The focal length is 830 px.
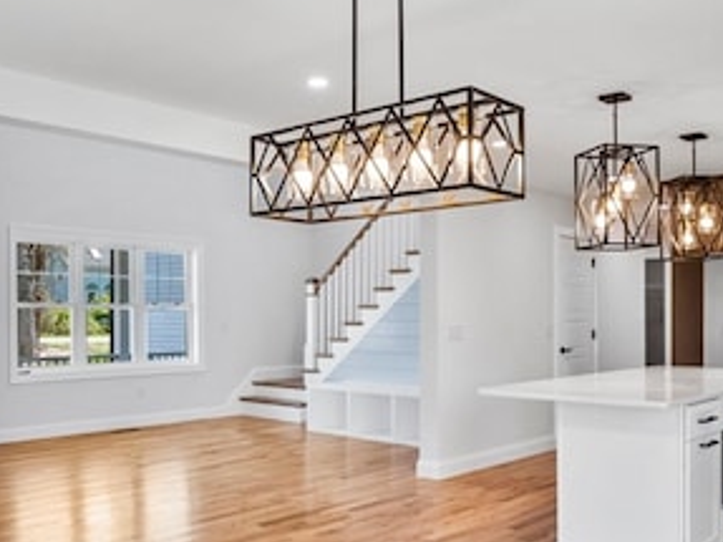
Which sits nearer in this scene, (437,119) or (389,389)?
(437,119)

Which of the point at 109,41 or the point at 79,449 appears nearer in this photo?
the point at 109,41

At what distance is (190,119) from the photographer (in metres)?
4.81

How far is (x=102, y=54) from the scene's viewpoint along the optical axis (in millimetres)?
3783

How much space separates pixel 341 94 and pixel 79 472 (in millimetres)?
3928

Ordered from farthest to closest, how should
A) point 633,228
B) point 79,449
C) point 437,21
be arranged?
point 79,449, point 633,228, point 437,21

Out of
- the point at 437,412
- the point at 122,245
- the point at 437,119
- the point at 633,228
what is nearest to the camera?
the point at 437,119

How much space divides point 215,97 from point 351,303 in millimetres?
5181

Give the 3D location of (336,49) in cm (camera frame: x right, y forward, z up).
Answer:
(-11, 377, 98)

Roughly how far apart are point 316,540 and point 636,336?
5775 mm

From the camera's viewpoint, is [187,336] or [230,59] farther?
[187,336]

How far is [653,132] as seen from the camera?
548cm

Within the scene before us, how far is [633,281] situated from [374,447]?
11.9ft

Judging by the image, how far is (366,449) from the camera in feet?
25.0

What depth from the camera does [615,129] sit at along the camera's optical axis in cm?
520

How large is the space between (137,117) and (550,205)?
4.31 meters

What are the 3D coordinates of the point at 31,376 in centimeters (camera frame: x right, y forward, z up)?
(-337, 840, -109)

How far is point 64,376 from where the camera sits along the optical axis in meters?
8.62

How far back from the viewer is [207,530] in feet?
15.9

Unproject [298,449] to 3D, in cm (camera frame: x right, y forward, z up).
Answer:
(-59, 763, -167)

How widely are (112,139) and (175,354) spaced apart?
221 inches

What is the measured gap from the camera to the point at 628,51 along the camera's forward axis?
3.82 m

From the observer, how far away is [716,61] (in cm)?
398
